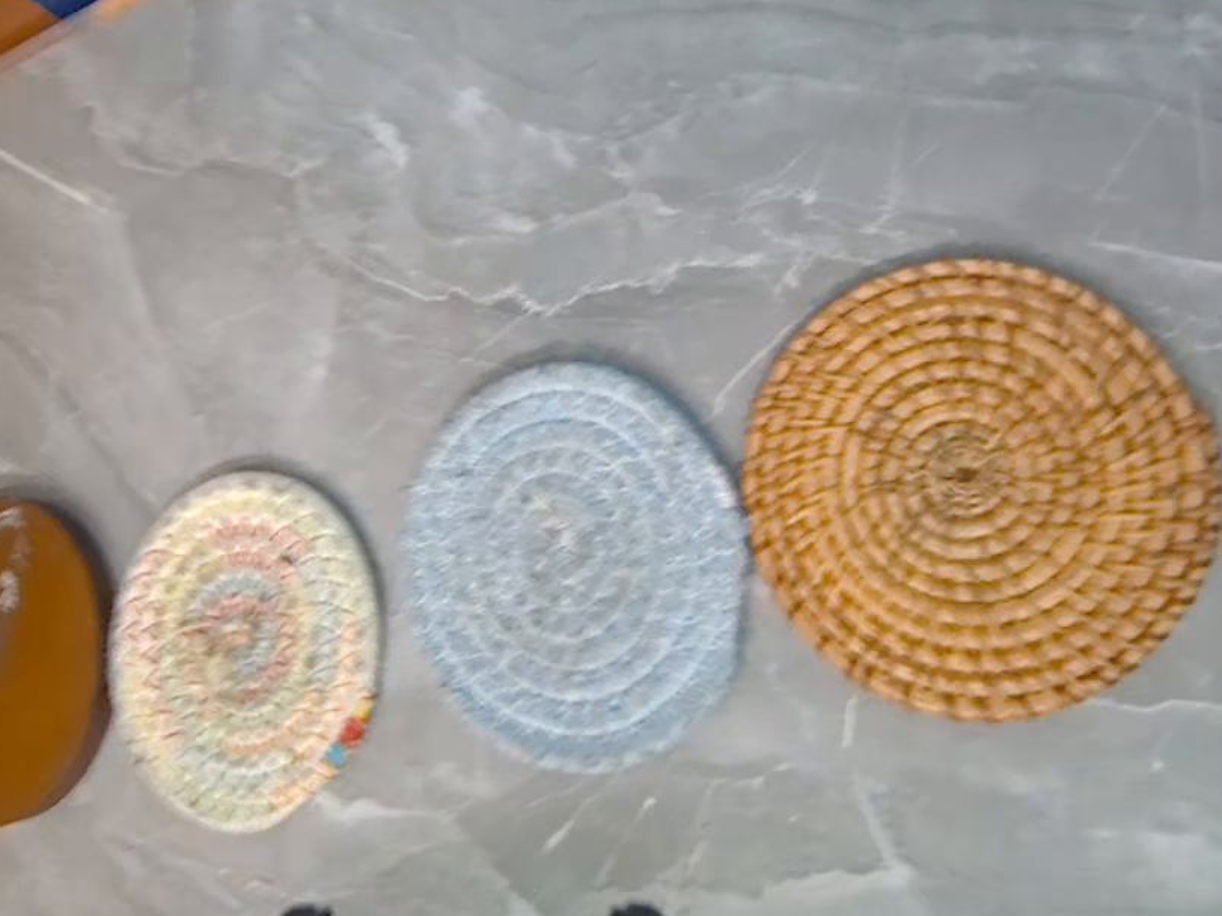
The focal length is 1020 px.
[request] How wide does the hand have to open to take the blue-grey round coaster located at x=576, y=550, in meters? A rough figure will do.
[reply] 0.10m
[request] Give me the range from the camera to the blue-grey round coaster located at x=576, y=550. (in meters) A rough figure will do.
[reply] 0.29m
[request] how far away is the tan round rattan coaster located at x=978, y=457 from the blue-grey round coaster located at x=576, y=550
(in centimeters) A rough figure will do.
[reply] 11cm
